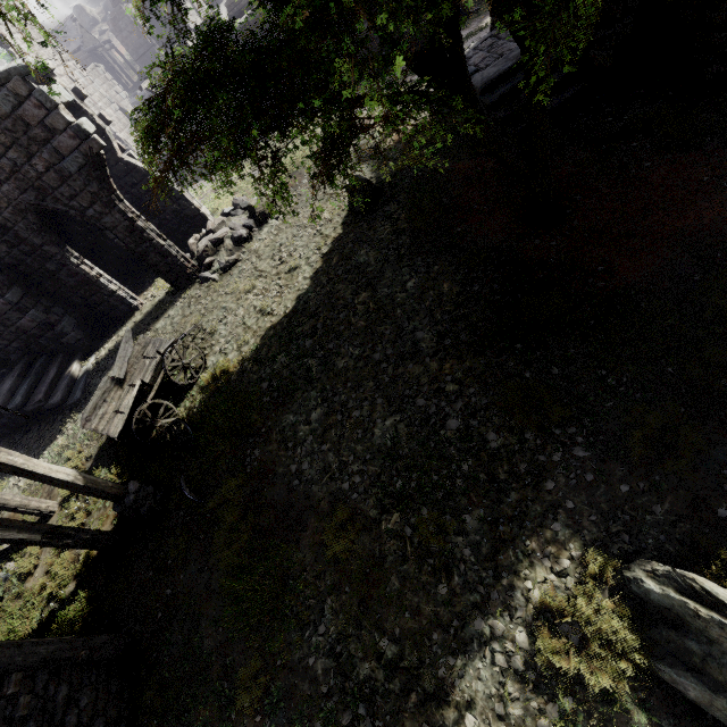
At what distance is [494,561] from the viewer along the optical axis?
5.19 m

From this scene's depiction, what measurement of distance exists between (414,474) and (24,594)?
34.5 ft

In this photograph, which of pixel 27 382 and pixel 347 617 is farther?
pixel 27 382

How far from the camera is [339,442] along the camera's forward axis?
7465 millimetres

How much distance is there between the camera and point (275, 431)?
27.4 feet

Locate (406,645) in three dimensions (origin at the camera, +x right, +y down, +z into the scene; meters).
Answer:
(0.60, 3.99, 5.14)

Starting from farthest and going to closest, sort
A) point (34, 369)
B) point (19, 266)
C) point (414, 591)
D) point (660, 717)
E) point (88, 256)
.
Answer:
point (88, 256)
point (34, 369)
point (19, 266)
point (414, 591)
point (660, 717)

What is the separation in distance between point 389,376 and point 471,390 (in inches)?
71.1

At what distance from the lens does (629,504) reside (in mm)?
4859

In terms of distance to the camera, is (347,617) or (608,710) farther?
(347,617)

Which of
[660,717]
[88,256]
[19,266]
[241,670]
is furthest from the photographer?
[88,256]

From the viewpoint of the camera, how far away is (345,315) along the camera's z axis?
9375 mm

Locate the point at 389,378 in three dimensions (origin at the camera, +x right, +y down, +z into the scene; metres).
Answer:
(0.54, 0.33, 7.72)

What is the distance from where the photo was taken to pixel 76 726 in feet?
19.2

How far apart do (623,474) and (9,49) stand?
96.4 ft

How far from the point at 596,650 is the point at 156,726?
23.3ft

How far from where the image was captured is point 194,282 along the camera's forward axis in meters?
13.8

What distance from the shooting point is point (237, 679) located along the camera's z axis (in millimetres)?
5988

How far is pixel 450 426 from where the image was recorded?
21.5 ft

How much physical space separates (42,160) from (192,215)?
524 centimetres

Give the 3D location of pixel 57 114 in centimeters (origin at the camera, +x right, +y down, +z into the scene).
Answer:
(-811, -660, 962)

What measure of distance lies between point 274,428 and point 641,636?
22.7 ft

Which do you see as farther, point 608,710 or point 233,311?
point 233,311
